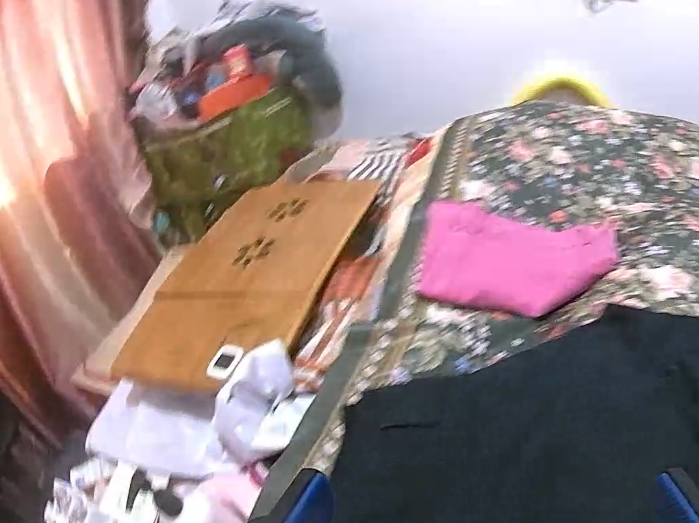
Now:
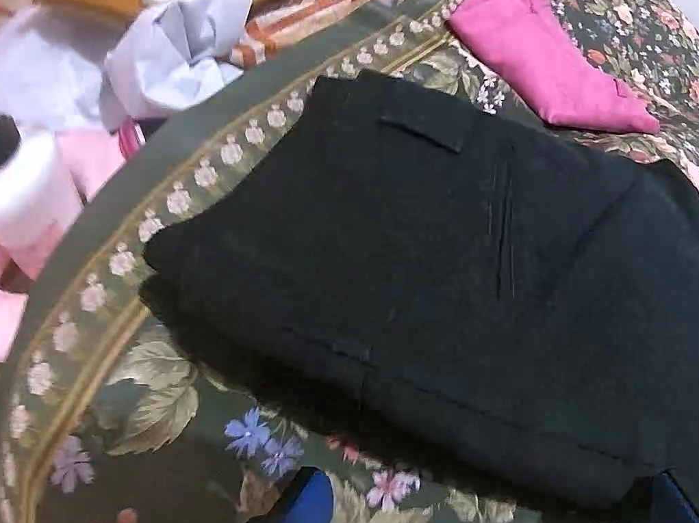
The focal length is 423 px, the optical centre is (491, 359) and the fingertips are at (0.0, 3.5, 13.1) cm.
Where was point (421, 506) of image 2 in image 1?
out of view
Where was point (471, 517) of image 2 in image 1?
out of view
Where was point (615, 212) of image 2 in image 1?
[550, 401]
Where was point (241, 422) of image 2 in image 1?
out of view
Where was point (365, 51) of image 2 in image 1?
[368, 365]
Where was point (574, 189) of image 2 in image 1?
[519, 399]
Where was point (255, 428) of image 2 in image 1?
out of view
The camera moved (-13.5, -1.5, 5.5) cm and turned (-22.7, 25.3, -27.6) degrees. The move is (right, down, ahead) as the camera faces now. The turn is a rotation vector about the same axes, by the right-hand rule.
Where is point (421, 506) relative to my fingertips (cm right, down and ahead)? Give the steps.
Match in image 1: out of view, so can't triangulate
Depth by eye ≈ 11.6 cm
Right of the camera ≈ -2.0 cm
Down from the camera ≈ 4.3 cm
Offset = (right, down, depth) - fingertips = (-2.0, 4.3, 11.6) - (0.0, 3.5, 13.1) = (-2.0, 0.8, -1.5) cm
Between the fingers? maybe
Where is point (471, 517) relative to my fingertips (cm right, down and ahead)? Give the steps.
Match in image 1: out of view, so can't triangulate
Depth by eye ≈ 11.8 cm
Right of the camera ≈ -0.6 cm
Down from the camera ≈ 4.6 cm
Offset = (right, down, depth) - fingertips = (-0.6, 4.6, 11.8) - (0.0, 3.5, 13.1) = (-0.6, 1.1, -1.3) cm
Between the fingers? yes
